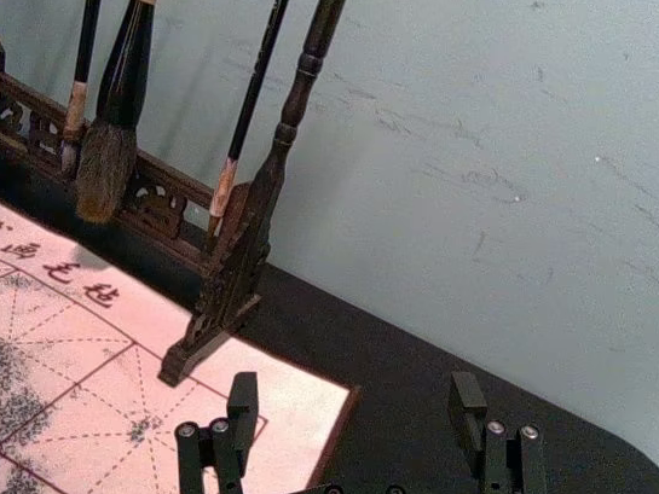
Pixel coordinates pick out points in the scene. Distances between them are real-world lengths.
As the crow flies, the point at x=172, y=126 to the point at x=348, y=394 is 29 cm.
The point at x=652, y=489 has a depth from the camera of 36 cm.
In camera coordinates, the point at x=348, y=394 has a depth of 34 cm.
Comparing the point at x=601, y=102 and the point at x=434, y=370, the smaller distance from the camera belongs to the point at x=601, y=102.
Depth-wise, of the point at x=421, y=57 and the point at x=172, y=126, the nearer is the point at x=421, y=57.
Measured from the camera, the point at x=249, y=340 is 36 cm away.
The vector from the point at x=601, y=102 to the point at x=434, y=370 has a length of 24 cm.
